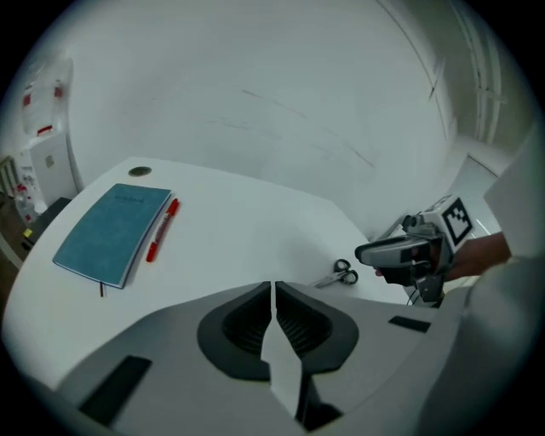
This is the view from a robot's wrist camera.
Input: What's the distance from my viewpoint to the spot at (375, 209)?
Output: The spot at (375, 209) sits about 110.5 centimetres away.
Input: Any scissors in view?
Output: yes
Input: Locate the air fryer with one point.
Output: I don't see the air fryer anywhere in the frame.
